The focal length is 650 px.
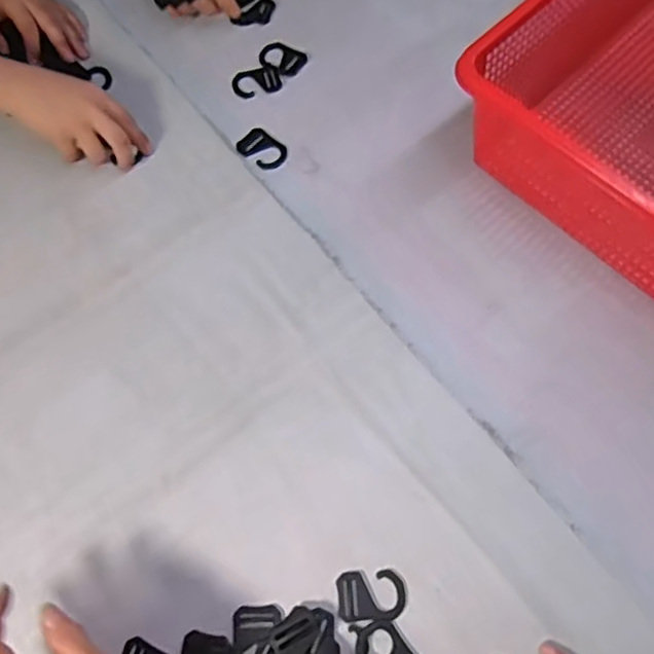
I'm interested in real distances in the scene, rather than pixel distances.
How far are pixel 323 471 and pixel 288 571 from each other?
0.260ft

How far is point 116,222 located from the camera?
0.611 metres

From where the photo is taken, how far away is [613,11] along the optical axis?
0.638 meters

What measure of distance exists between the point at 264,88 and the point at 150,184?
0.527 ft

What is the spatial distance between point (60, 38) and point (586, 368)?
61.0 centimetres

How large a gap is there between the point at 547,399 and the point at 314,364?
0.646 ft

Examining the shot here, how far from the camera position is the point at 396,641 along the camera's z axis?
0.471m

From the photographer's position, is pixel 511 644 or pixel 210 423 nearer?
pixel 511 644

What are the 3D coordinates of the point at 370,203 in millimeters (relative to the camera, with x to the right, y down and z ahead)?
(41, -117, 611)

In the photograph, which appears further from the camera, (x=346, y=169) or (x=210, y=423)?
(x=346, y=169)

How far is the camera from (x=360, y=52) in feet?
2.246

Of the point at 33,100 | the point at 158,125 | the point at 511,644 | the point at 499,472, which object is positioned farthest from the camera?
the point at 158,125

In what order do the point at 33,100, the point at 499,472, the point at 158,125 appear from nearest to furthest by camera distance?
the point at 499,472, the point at 33,100, the point at 158,125

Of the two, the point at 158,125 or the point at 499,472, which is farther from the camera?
the point at 158,125

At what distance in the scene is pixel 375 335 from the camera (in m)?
0.564

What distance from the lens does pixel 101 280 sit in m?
0.589

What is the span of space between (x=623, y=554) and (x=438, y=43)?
529 mm

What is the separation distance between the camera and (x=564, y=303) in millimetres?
572

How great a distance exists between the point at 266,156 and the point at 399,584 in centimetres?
41.0

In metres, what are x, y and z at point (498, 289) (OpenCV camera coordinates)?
(0.152, -0.033, 0.575)

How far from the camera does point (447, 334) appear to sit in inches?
22.14

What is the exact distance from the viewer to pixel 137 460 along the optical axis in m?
0.522

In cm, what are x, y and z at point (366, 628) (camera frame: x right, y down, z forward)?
(2.9, 22.1, 47.5)
